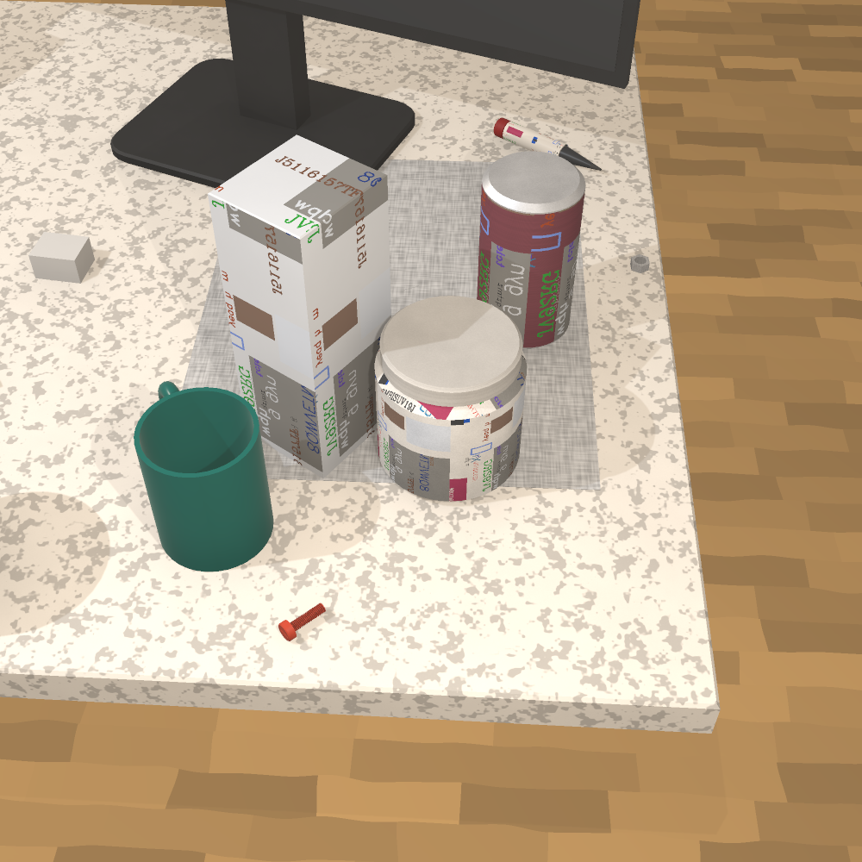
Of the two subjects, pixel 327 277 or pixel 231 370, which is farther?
pixel 231 370

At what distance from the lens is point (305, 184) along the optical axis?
24.32 inches

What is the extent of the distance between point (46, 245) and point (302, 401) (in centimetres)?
29.2

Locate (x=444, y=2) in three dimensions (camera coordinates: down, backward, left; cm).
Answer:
(-30.5, -82.3, -0.9)

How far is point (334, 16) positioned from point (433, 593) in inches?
18.15

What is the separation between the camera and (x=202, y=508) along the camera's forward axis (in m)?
0.631

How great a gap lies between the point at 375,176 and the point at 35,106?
0.528 meters

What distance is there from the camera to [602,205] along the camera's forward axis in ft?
3.019

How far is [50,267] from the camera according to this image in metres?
0.845

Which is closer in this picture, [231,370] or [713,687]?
[713,687]

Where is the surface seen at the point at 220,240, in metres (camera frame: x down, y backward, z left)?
(-0.104, -0.633, 0.115)

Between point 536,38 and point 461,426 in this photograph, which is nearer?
point 461,426

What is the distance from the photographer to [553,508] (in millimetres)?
707

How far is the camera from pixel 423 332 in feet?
2.201

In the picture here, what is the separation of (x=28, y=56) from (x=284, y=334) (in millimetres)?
596

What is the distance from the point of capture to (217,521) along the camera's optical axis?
64.1cm

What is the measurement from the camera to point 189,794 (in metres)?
1.292

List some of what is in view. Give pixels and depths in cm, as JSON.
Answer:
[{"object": "jar", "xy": [450, 397], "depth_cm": 64.2}, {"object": "can", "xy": [530, 241], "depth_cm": 73.2}]
